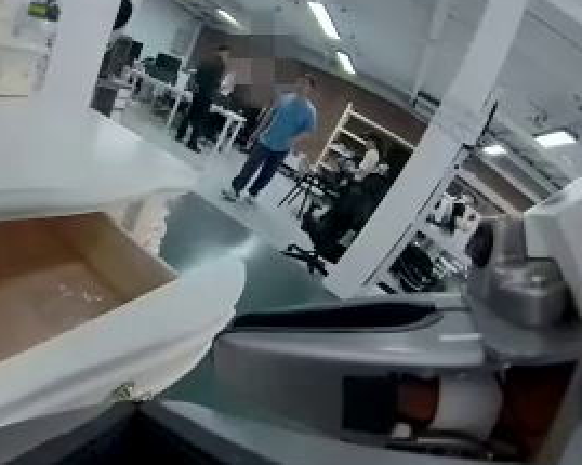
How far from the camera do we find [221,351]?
125 millimetres

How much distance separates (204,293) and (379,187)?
262.6cm

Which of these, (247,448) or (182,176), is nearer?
(247,448)

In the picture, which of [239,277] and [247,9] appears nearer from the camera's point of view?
[239,277]

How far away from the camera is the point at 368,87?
5.925 metres

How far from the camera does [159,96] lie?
5.197m

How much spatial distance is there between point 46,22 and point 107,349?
0.592 m

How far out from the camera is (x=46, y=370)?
139 mm

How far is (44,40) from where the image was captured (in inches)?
16.45

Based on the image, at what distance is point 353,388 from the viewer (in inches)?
3.99

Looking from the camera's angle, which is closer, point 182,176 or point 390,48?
point 182,176

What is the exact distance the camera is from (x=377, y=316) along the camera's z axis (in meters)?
0.140

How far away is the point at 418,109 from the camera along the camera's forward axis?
5.755 metres

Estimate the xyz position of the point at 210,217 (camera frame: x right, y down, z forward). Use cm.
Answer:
(-61.1, -12.2, 254.8)

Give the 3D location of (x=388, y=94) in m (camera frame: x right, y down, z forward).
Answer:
(1.782, -2.321, 5.870)

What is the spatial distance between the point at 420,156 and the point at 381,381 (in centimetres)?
230.7

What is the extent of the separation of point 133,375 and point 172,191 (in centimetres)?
26.9
